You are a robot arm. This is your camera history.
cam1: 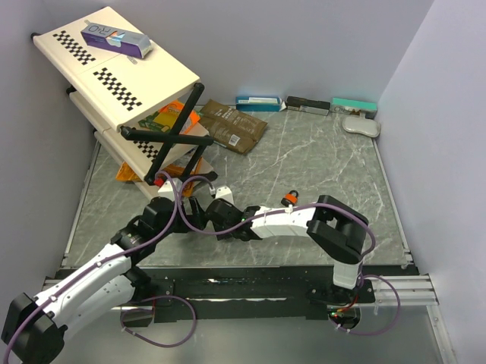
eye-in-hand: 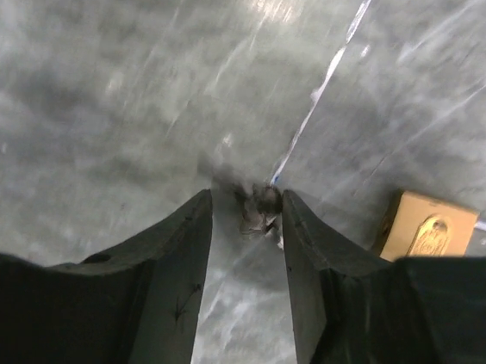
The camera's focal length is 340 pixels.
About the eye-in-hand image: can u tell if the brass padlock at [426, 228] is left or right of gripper right
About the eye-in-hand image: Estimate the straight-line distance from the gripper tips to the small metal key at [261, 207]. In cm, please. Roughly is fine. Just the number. 1
